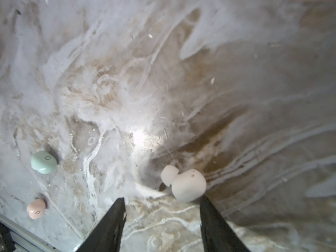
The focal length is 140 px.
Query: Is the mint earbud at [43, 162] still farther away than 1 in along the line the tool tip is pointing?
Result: yes
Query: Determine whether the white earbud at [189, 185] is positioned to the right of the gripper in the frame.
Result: yes
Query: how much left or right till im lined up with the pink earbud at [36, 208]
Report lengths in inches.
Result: left: 6 in
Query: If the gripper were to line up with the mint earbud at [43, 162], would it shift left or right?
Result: left
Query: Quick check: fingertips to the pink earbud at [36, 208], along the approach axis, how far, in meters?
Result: roughly 0.04 m
